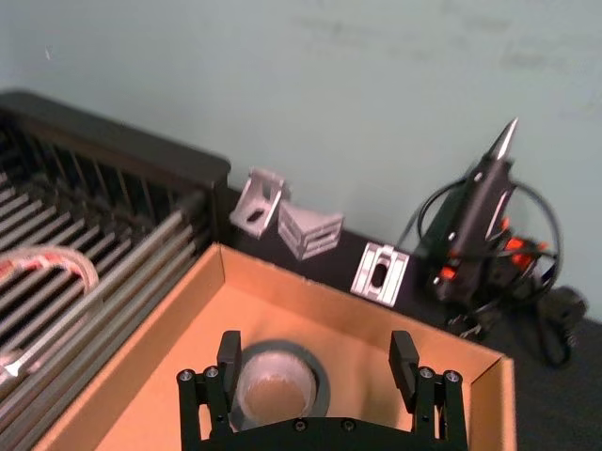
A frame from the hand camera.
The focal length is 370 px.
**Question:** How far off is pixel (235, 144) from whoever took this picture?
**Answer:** 0.351 m

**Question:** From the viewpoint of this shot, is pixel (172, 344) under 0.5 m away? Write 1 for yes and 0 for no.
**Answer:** 1

